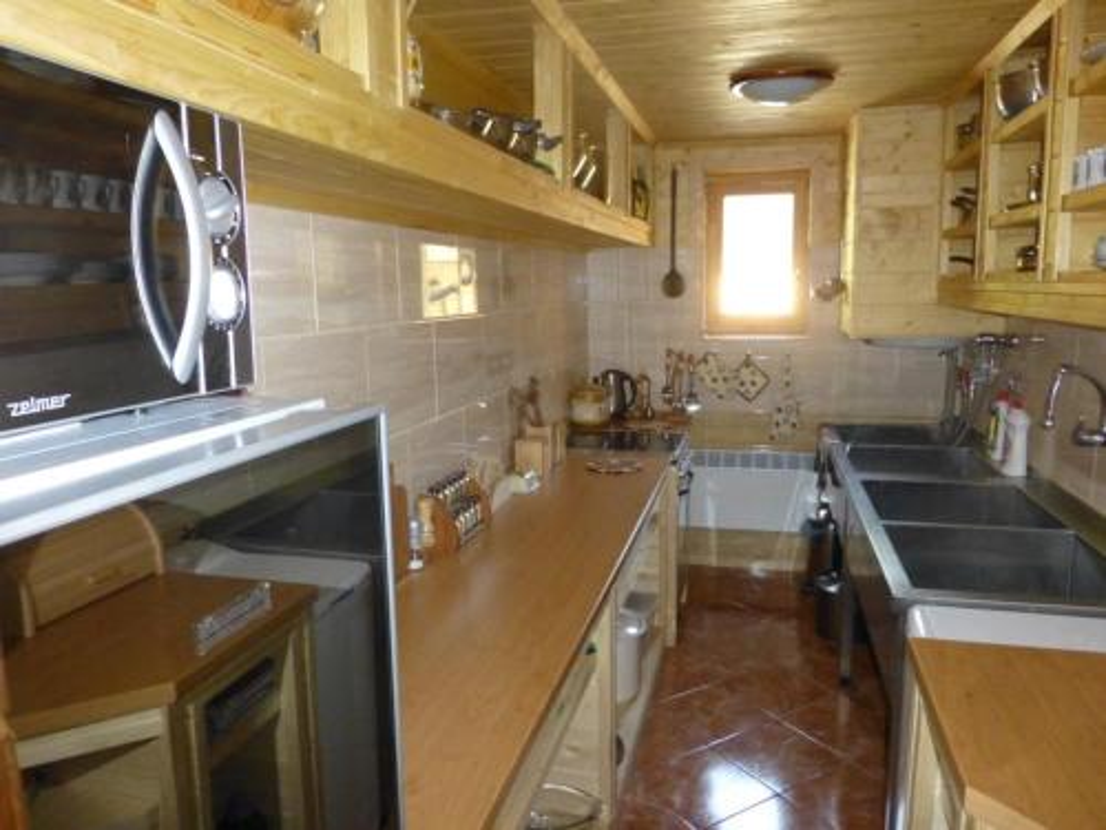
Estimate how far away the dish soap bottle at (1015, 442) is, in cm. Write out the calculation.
Endpoints: (1018, 406), (1012, 478)
Physical size ≈ 24.2 cm
Apparent size = √((1018 − 1012)² + (478 − 406)²) = 72 px
Focal length ≈ 830 px
Depth = focal length × physical size / apparent size = 830 × 24.2 / 72 = 279.0 cm
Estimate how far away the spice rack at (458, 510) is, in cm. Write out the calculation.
Endpoints: (420, 533), (487, 492)
Physical size ≈ 20.6 cm
Apparent size = √((487 − 420)² + (533 − 492)²) = 79 px
Depth = focal length × physical size / apparent size = 830 × 20.6 / 79 = 216.4 cm
